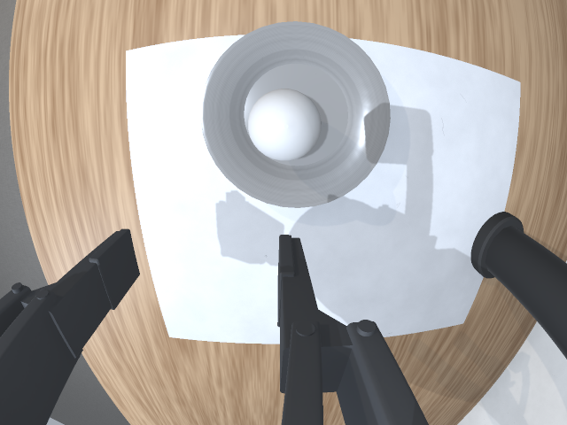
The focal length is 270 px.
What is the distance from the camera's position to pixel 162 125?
0.23 meters

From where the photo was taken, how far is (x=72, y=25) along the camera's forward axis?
0.18 meters

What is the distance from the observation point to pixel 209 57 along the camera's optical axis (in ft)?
0.69

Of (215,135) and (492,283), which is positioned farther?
(492,283)

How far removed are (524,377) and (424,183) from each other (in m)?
0.57

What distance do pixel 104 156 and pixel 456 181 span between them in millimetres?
377

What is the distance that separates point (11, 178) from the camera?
1.10m

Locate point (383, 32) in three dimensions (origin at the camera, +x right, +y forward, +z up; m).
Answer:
(0.095, 0.203, 0.167)

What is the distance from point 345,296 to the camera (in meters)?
0.30

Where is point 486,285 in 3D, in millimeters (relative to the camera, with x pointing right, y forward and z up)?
(303, 315, -107)

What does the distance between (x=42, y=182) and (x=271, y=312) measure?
13.03 inches

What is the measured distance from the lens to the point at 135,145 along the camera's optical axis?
0.766 feet

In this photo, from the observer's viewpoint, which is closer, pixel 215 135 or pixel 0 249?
pixel 215 135

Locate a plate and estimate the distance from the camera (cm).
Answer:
[330,88], 21.9 cm

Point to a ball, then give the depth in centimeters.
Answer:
(284,124), 17.6 centimeters

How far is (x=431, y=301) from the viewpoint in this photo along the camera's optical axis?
0.32 m

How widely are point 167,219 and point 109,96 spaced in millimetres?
142

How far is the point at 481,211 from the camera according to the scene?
271 millimetres

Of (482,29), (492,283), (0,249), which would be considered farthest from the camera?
(0,249)
